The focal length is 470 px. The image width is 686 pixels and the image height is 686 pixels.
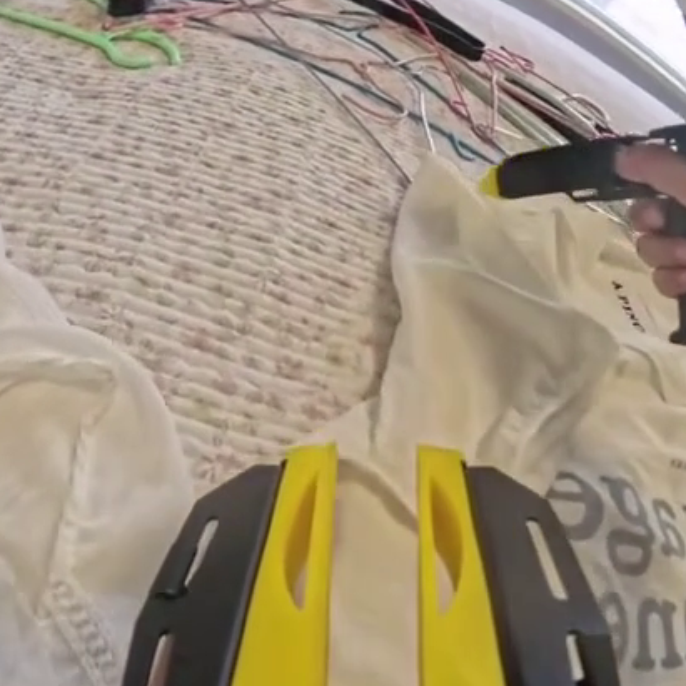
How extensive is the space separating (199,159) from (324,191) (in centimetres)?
9.4

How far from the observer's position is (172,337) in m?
0.246

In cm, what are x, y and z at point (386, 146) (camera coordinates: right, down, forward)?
(3.6, -17.9, 41.5)

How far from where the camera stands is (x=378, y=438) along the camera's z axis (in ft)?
0.821

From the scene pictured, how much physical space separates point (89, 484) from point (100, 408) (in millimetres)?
33

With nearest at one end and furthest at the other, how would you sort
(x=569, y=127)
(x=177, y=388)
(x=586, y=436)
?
1. (x=177, y=388)
2. (x=586, y=436)
3. (x=569, y=127)

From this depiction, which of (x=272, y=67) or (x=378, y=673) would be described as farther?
(x=272, y=67)

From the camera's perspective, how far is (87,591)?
0.144 meters

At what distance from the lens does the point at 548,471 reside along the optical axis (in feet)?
0.888

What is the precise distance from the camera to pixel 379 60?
51.4 cm

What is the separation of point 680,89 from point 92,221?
93.17 inches

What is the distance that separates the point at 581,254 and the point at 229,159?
32.1 cm

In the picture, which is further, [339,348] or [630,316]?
[630,316]

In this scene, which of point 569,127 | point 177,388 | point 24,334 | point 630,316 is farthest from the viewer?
point 569,127

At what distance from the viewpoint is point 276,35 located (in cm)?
46.6

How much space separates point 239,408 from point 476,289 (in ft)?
0.592

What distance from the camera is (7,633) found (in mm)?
121

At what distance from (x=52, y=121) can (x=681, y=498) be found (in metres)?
0.569

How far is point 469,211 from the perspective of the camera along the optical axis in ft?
1.180

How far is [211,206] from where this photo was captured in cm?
30.7

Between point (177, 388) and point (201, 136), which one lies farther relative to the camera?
point (201, 136)

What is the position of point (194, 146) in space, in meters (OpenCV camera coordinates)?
(-0.110, -0.149, 0.336)

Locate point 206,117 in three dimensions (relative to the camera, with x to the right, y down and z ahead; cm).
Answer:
(-11.0, -18.3, 35.8)
